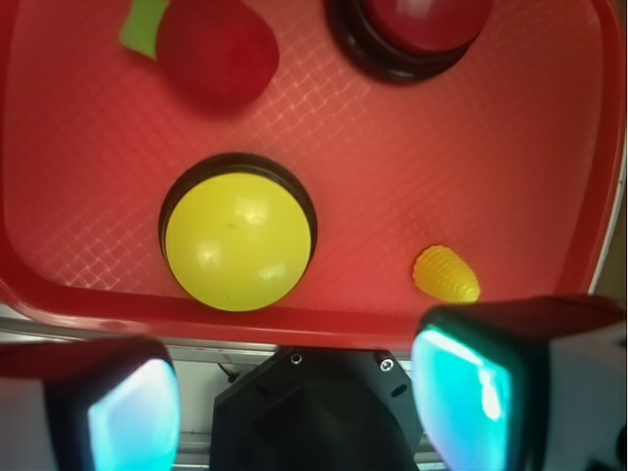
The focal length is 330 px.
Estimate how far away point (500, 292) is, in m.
0.222
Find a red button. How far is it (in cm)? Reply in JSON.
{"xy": [419, 26], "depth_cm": 13.8}
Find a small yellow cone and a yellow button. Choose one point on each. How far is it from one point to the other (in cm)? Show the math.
Small yellow cone: pixel (442, 274), depth ≈ 18.2 cm
Yellow button: pixel (238, 235), depth ≈ 14.8 cm
Gap across the image ≈ 11.1 cm
Depth gap = 18.2 - 14.8 = 3.4 cm
Total distance = √(gap across the image² + depth gap²) = √(11.1² + 3.4²) = 11.6 cm
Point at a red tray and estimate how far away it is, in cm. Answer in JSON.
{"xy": [489, 159], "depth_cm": 19.4}
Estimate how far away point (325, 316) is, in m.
0.201
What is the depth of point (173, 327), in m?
0.177
